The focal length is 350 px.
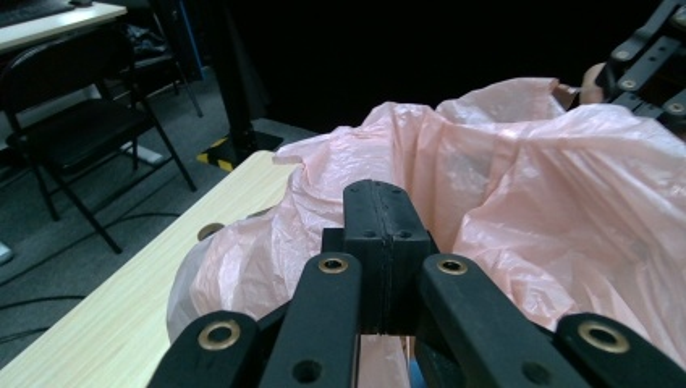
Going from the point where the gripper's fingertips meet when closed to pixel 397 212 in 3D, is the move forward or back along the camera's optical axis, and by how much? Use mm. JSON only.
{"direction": "back", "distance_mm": 21}

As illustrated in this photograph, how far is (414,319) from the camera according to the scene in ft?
0.269

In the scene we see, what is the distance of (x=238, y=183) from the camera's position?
0.710 metres

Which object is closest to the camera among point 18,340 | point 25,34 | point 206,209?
point 206,209

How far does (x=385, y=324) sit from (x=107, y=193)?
1.977 m

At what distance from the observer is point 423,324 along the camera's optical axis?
0.078 metres

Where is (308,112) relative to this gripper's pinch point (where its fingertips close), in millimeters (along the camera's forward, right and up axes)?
(1560, -174, 398)

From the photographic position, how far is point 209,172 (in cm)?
179.6

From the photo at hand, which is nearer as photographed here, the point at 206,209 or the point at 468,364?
the point at 468,364

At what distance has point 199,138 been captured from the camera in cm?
202.5

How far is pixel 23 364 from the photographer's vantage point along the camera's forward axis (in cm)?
45.0

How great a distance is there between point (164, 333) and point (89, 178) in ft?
5.585

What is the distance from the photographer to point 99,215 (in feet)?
5.207

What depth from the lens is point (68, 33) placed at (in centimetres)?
137.1

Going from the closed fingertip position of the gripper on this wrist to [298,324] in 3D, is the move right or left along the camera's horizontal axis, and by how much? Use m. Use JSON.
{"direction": "left", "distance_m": 0.017}

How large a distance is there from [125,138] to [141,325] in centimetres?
109.9

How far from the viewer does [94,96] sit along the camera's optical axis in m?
1.770

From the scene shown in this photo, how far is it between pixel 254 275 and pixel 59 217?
194.7 cm

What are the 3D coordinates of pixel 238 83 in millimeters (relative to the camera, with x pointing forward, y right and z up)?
(1655, -492, 525)

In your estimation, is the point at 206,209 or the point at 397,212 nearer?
the point at 397,212

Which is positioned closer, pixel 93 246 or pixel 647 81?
pixel 647 81

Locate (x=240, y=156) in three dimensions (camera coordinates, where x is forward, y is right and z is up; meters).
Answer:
(1.803, -0.526, 0.197)

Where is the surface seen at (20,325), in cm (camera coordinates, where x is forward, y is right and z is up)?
(119.9, -110.8, -45.2)

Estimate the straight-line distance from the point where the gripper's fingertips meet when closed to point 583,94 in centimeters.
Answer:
17.4

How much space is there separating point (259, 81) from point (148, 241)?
34.63 inches

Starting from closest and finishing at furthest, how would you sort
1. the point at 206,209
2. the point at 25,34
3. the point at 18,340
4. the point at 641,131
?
the point at 641,131 → the point at 206,209 → the point at 18,340 → the point at 25,34

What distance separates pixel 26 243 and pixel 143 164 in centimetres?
59.6
